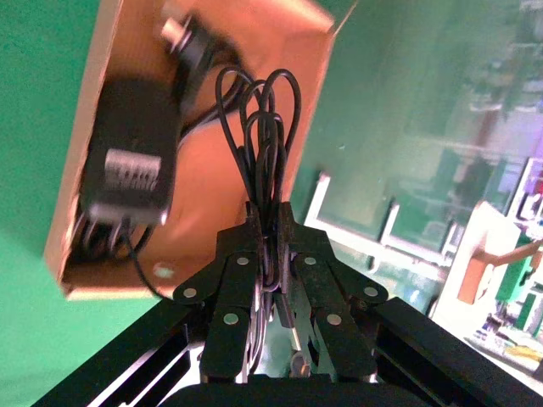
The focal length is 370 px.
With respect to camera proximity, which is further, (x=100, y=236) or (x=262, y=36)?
(x=262, y=36)

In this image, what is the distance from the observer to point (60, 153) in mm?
248

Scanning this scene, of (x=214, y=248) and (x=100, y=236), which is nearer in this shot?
(x=100, y=236)

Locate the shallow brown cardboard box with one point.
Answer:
(93, 102)

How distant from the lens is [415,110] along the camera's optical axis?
127.9 cm

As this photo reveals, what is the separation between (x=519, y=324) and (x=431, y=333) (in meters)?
3.593

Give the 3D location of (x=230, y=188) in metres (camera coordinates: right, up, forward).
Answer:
(-0.042, 0.015, 0.372)

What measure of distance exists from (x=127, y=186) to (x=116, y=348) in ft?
0.547

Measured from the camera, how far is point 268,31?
353mm

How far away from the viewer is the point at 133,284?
0.260m

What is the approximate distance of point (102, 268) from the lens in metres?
0.269

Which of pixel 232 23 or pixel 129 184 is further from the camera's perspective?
pixel 232 23

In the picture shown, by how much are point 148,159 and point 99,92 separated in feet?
0.163

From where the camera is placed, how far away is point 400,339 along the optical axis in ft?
0.296

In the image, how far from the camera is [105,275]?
0.847 feet

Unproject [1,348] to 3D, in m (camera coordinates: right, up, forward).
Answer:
(-0.194, -0.104, 0.247)

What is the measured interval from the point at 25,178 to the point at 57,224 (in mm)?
37

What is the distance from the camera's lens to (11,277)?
24.2 centimetres
